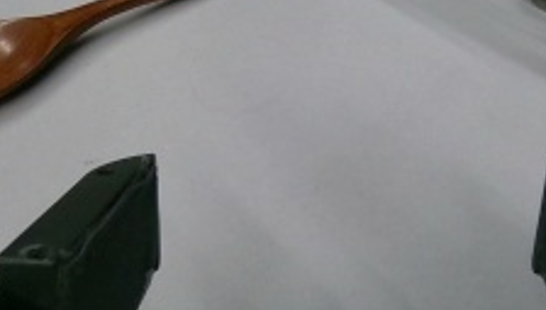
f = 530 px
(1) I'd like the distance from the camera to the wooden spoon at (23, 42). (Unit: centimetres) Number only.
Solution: 19.3
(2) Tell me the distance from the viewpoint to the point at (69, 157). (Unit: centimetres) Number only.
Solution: 17.2
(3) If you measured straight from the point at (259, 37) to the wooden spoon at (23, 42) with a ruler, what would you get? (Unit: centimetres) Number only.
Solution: 8.5
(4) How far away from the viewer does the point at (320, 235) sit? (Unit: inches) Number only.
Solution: 5.7
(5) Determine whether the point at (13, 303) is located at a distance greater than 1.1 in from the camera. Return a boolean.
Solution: true
